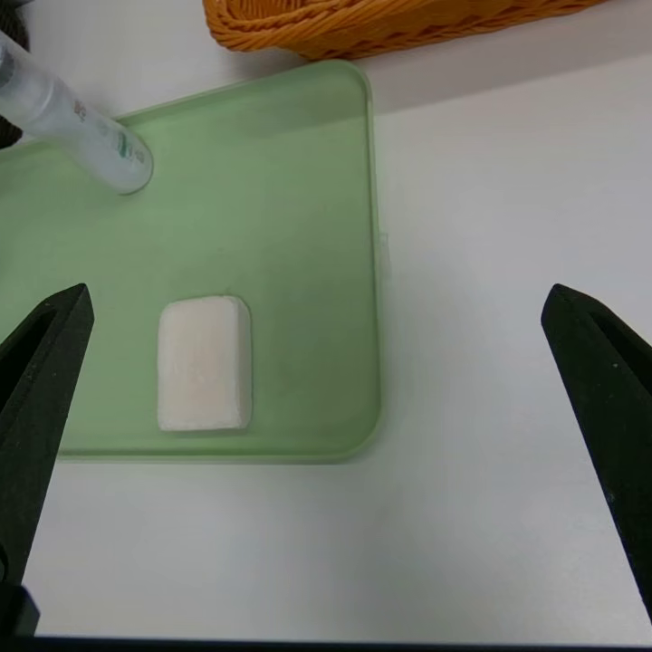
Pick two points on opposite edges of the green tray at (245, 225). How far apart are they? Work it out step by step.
Real size ~ 27.3 cm
Opposite edges: (156, 107), (156, 457)
Size in pixels = 457 - 107 = 350 px
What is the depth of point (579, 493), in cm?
30.1
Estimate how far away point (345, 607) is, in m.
0.336
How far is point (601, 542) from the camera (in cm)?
29.3
